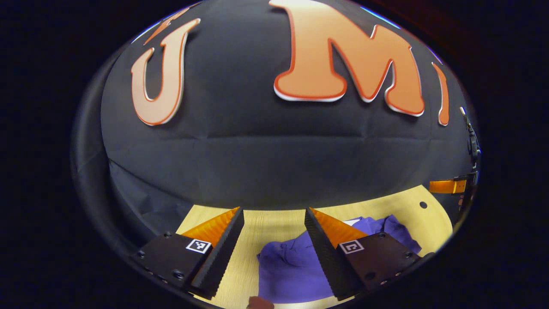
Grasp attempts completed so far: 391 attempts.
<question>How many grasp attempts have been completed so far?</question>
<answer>391 attempts</answer>
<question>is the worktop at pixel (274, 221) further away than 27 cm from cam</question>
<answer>Yes</answer>
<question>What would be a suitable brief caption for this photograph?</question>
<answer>Gripper jaws above a crumpled purple cloth</answer>
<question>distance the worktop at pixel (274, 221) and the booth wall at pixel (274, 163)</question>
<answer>Around 25.3 cm</answer>
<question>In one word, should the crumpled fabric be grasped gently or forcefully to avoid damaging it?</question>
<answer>Gently</answer>
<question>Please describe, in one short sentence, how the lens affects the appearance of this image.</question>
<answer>The image shows strong fisheye distortion, with a rounded view surrounded by dark corners.</answer>
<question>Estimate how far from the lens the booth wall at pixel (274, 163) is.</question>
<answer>Around 29.5 cm</answer>
